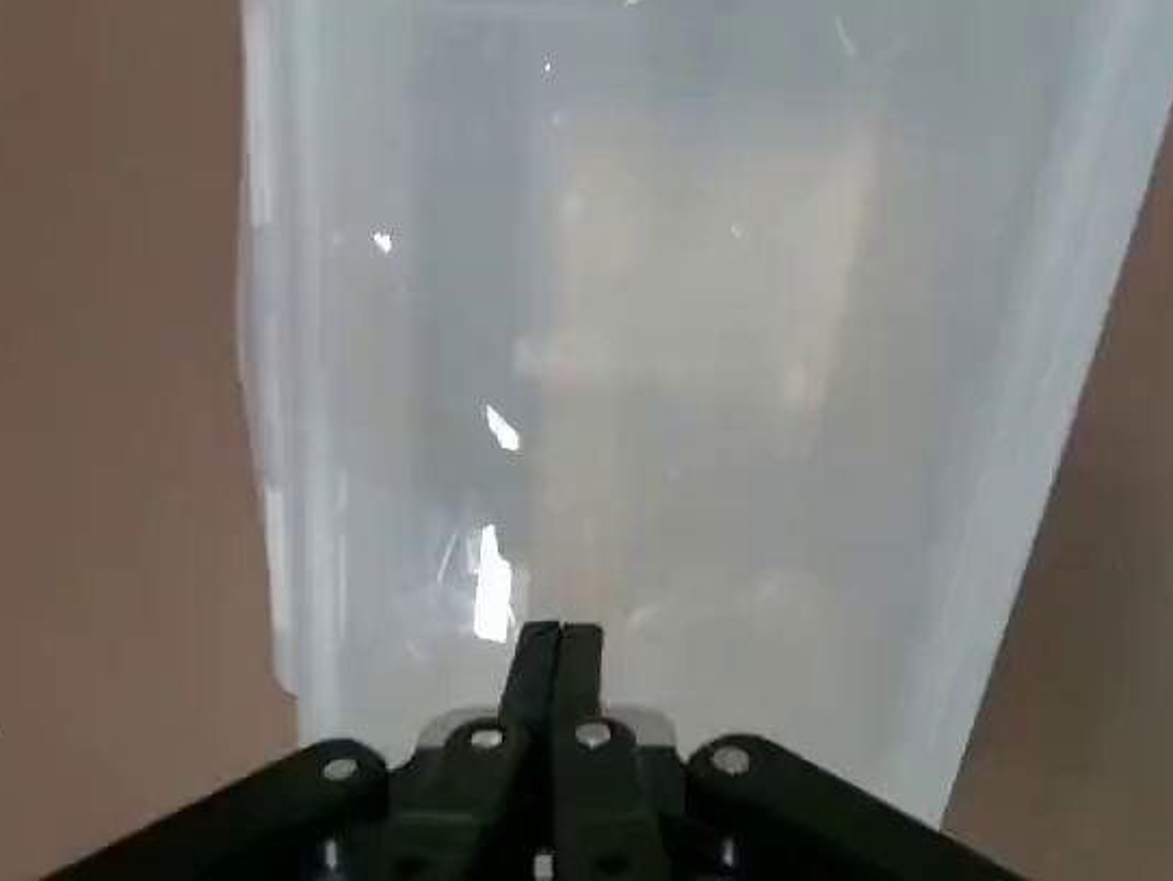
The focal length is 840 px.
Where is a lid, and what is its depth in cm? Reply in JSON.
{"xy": [700, 200], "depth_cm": 25.0}
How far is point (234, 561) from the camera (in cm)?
31.4
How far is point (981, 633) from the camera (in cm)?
30.8
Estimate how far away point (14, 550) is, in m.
0.313
